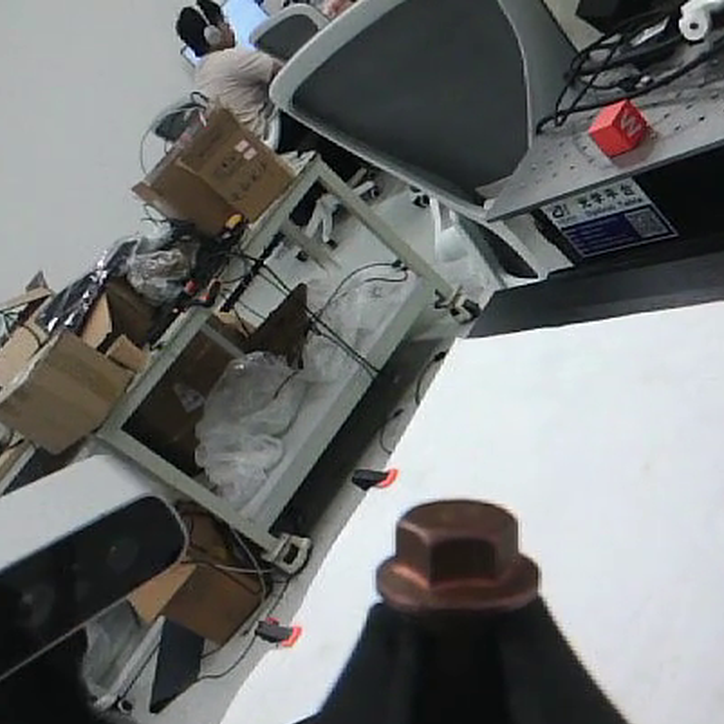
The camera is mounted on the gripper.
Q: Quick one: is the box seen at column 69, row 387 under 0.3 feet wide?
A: nope
